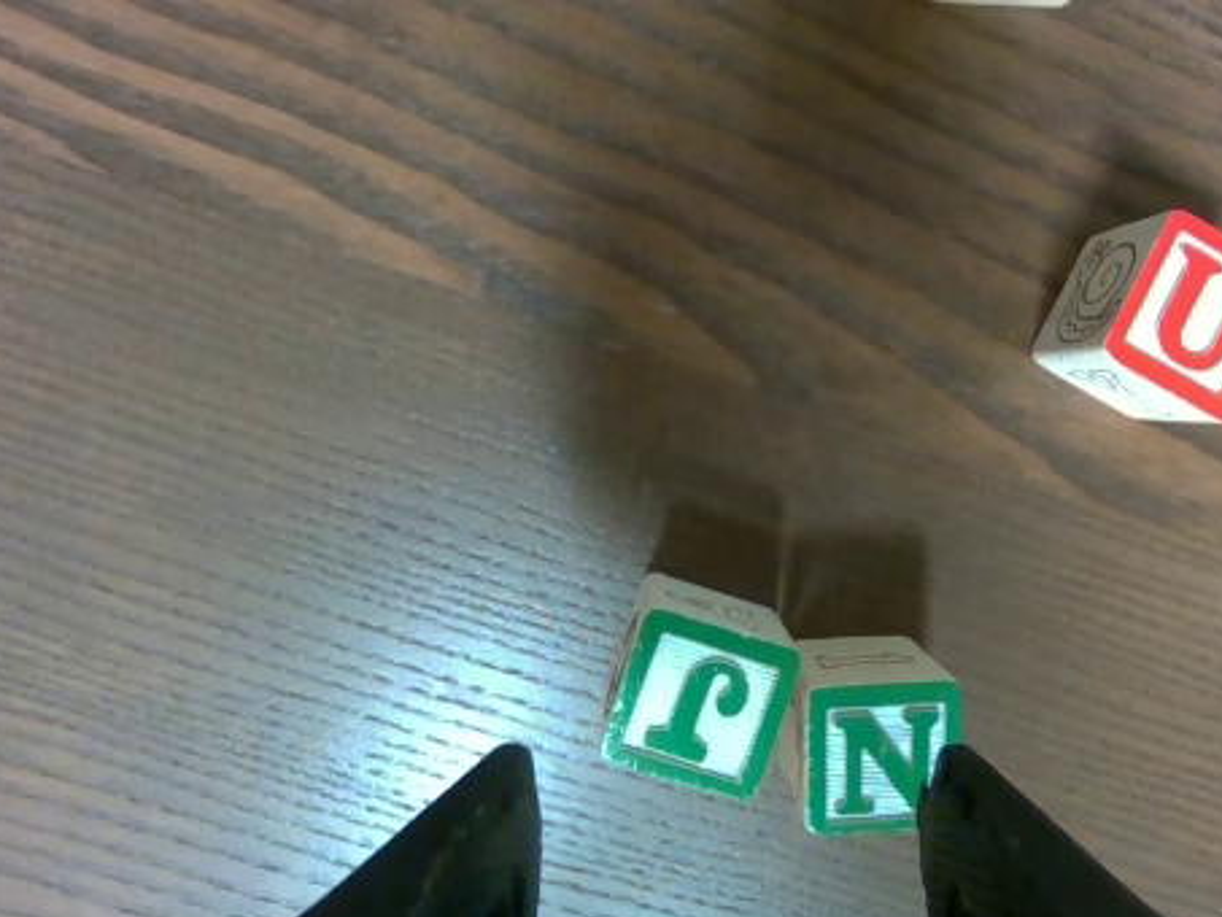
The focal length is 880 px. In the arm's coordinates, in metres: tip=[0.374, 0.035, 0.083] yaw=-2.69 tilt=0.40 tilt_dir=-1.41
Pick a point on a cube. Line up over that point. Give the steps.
Cube: pixel (702, 686)
Going straight down, the gripper lands at: (674, 651)
Offset right in the image ≈ 0.005 m
Offset up in the image ≈ -0.007 m
Image right, in the arm's axes = (cos(yaw), sin(yaw)) = (cos(-2.69), sin(-2.69)) = (-0.900, -0.436)
Image up, in the arm's axes = (-sin(yaw), cos(yaw)) = (0.436, -0.900)
Move = offset right × image right + offset up × image up = 0.005 × (-0.900, -0.436) + (-0.007) × (0.436, -0.900) = (-0.008, 0.004) m
New position = tip + move = (0.374, 0.035) + (-0.008, 0.004) = (0.366, 0.039) m
Length of the move = √((-0.008)² + 0.004²) = 0.009 m
Lined up already (within 0.02 m)? 0.009 < 0.02, so yes
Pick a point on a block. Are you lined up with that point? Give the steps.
Block: pixel (1158, 335)
Going straight down, the gripper lands at: (674, 651)
Offset right in the image ≈ 0.088 m
Offset up in the image ≈ 0.057 m
Image right, in the arm's axes = (cos(yaw), sin(yaw)) = (cos(-2.69), sin(-2.69)) = (-0.900, -0.436)
Image up, in the arm's axes = (-sin(yaw), cos(yaw)) = (0.436, -0.900)
Move = offset right × image right + offset up × image up = 0.088 × (-0.900, -0.436) + 0.057 × (0.436, -0.900) = (-0.054, -0.090) m
New position = tip + move = (0.374, 0.035) + (-0.054, -0.090) = (0.320, -0.055) m
Length of the move = √((-0.054)² + (-0.090)²) = 0.105 m
Lined up (within 0.02 m)? 0.105 ≥ 0.02, so no
